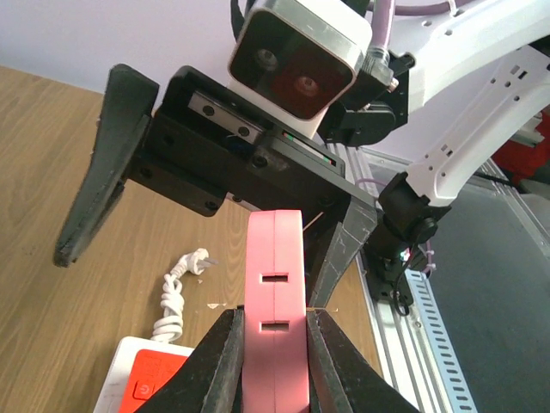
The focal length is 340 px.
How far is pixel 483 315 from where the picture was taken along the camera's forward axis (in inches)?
21.71

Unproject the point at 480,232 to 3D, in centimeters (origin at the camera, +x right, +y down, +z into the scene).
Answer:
(44.8, 4.9, 72.3)

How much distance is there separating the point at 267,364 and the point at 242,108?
0.124 metres

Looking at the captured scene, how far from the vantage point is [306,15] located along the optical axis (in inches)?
4.24

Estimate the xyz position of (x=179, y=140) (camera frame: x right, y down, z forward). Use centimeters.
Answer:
(-4.8, -3.5, 17.1)

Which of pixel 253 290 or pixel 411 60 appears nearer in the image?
pixel 253 290

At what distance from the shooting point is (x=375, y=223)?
16.9 cm

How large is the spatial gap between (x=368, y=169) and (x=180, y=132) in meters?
0.630

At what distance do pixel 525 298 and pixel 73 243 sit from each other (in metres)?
0.752

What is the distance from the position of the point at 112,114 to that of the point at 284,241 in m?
0.086

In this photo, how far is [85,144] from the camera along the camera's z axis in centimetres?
51.4

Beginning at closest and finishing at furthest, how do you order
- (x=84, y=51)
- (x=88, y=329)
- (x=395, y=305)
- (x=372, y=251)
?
(x=88, y=329) < (x=395, y=305) < (x=372, y=251) < (x=84, y=51)

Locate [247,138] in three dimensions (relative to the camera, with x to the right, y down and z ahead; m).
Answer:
(-0.013, -0.036, 0.173)

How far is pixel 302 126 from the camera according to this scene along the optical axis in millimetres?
179

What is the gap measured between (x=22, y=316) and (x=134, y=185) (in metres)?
0.219

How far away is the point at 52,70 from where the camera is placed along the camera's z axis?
0.628 m

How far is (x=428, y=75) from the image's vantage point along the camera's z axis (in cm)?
25.9

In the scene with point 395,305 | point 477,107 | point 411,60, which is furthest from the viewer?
point 395,305

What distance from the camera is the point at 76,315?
1.140ft

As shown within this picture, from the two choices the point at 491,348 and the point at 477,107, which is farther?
the point at 491,348

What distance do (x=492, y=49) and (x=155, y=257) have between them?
409 mm

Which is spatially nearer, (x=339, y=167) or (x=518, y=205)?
(x=339, y=167)

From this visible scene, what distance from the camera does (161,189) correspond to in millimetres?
188
